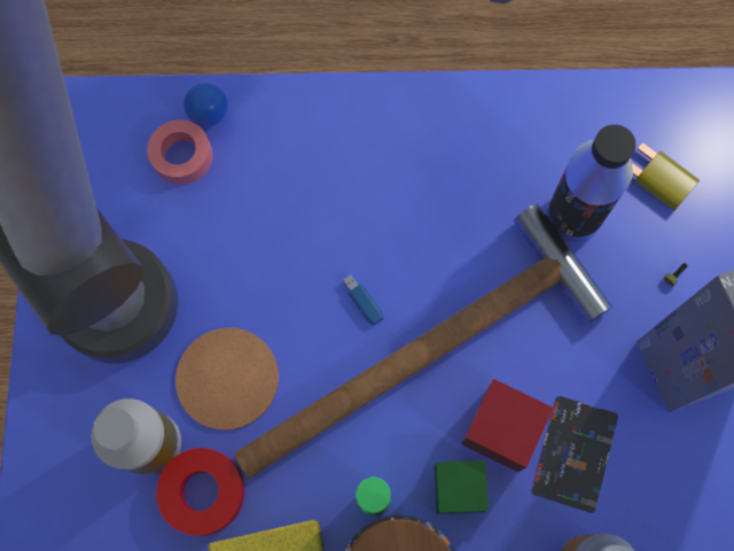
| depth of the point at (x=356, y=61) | 188 centimeters. |
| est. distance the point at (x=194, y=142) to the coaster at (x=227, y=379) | 22 centimeters. |
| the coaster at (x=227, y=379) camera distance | 81 centimeters. |
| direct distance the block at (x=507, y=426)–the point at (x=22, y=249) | 38 centimeters. |
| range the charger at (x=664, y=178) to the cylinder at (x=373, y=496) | 38 centimeters. |
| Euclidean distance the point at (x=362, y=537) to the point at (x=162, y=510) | 20 centimeters. |
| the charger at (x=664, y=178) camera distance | 83 centimeters. |
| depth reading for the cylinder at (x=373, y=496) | 70 centimeters. |
